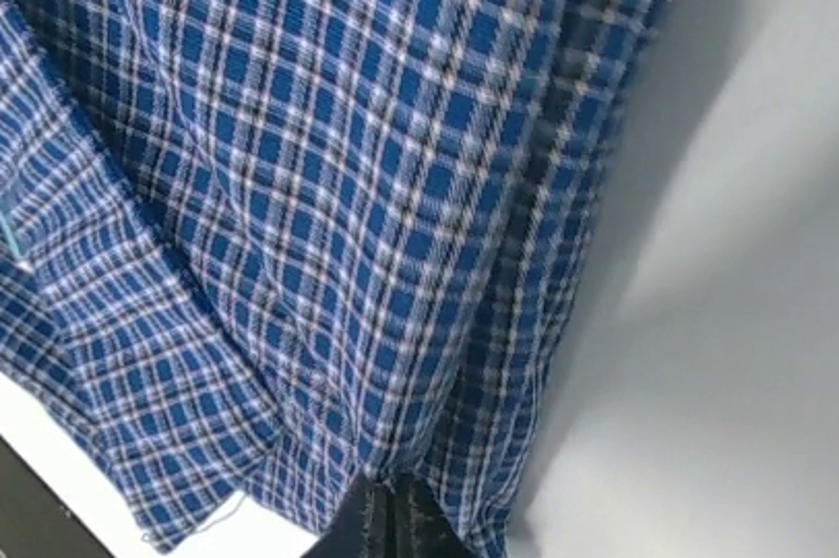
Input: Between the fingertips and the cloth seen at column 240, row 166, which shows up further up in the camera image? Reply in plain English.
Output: The cloth seen at column 240, row 166 is further up in the camera image.
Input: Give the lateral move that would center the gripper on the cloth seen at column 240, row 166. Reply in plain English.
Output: The off-center distance of the cloth seen at column 240, row 166 from the gripper centerline is 27 millimetres left.
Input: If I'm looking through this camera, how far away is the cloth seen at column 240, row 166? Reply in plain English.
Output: The depth of the cloth seen at column 240, row 166 is 151 millimetres.
